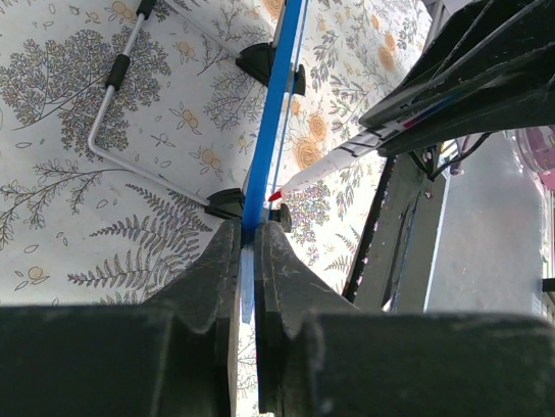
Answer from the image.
I need to center on the marker. Shift left or right?

right

Quick check: fingertips to the marker, along the approach axis, how far (millimeters)?

61

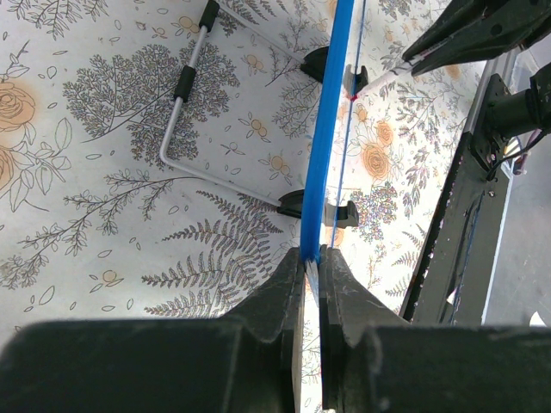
I need to center on the floral cloth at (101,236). Shift left or right?

left

Quick check: fingertips to the floral cloth, along the approach axis, how far (millimeters)?

53

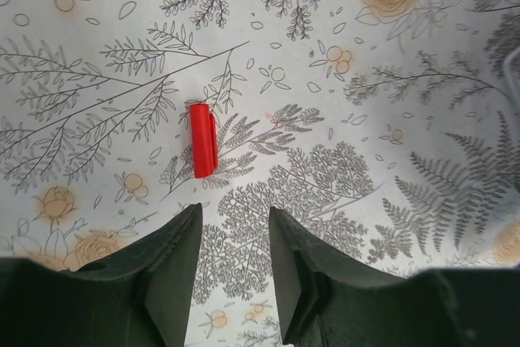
I need to center on the floral cloth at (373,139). Shift left or right?

right

Quick check: fingertips to the red marker cap, along the approach axis, how far (millimeters)?

55

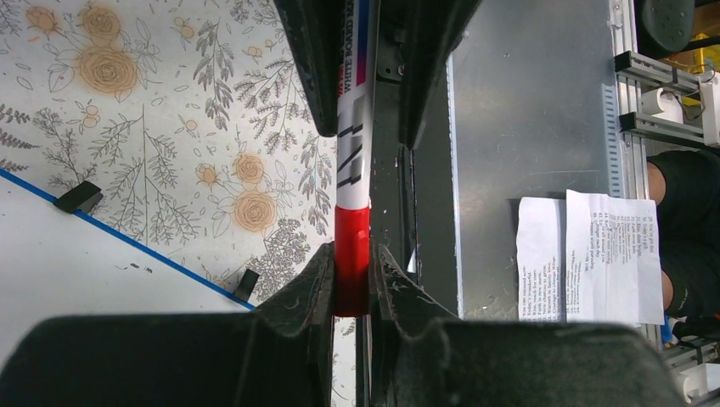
I need to center on the whiteboard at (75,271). Shift left or right?

left

Quick check: fingertips to the whiteboard, along the approach axis, how far (millimeters)?

39

